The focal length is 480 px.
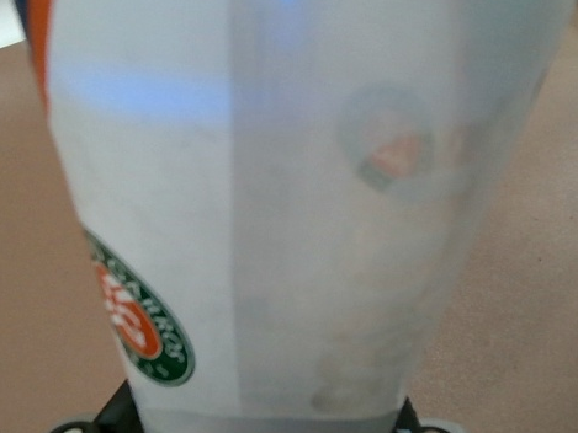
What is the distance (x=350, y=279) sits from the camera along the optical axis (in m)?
0.069

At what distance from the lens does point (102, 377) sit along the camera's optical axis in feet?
0.625

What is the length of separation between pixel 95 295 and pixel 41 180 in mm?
93

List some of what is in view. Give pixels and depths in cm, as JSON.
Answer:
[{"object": "can", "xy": [280, 207], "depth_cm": 6.1}]

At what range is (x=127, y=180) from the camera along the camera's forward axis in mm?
64

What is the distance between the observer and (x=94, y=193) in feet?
0.224

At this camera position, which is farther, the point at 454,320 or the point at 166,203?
the point at 454,320

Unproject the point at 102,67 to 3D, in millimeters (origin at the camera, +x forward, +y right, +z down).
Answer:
(55, -21, -17)

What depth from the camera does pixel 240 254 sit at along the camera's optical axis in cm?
6.6

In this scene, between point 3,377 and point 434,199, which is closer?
point 434,199

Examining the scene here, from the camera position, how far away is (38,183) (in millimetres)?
269

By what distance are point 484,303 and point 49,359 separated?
19.4cm

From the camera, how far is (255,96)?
5.3cm

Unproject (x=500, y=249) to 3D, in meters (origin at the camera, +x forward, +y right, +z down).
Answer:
(0.249, 0.112, 0.017)

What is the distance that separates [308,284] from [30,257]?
20.8 cm

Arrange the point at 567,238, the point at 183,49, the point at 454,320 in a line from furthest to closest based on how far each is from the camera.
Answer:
the point at 567,238, the point at 454,320, the point at 183,49

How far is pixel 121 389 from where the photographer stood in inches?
5.39

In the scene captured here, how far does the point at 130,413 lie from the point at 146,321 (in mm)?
62
